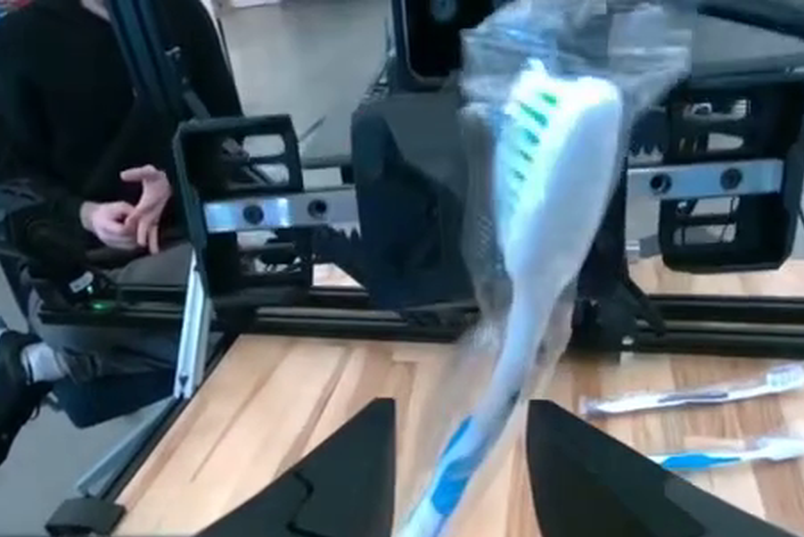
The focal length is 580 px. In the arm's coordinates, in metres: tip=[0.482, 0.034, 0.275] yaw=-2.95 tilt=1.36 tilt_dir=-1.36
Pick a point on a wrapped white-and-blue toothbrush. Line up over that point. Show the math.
Wrapped white-and-blue toothbrush: at (523, 268)
Spot straight below the gripper: below the picture
Error right in the picture ≈ 0.010 m
Error up in the picture ≈ -0.006 m (measured parallel to the ground, though from here the point appears above the landing spot)
Picture right, in the arm's axes = (cos(yaw), sin(yaw)) = (cos(-2.95), sin(-2.95)) = (-0.982, -0.190)
Picture up, in the arm's axes = (-sin(yaw), cos(yaw)) = (0.190, -0.982)
Move = error right · picture right + error up · picture up = 0.010 · (-0.982, -0.190) + (-0.006) · (0.190, -0.982) = (-0.011, 0.004) m
Target = tip + move = (0.482, 0.034) + (-0.011, 0.004) = (0.471, 0.038) m
Distance to move = √((-0.011)² + 0.004²) = 0.012 m
Lined up to begin with (within 0.02 m)? 0.012 < 0.02, so yes
